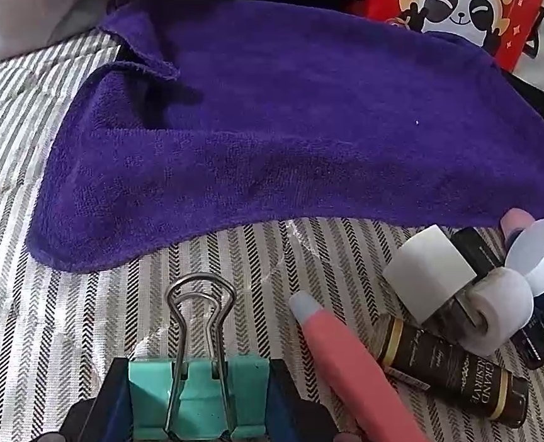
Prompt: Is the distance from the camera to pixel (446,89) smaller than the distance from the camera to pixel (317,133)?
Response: Nope.

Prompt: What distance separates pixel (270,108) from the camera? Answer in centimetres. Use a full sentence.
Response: From where the picture was taken, pixel (270,108) is about 22.7 cm away.

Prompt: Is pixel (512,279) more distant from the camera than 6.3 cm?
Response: Yep.

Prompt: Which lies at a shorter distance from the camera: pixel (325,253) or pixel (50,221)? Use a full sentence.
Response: Looking at pixel (325,253) and pixel (50,221), what sits nearer the lens is pixel (50,221).

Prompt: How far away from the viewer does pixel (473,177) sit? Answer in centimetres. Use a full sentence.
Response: Seen from the camera, pixel (473,177) lies at a depth of 17.3 cm.

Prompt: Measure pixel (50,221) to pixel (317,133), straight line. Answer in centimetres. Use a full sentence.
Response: distance from pixel (50,221) to pixel (317,133) is roughly 14.9 cm

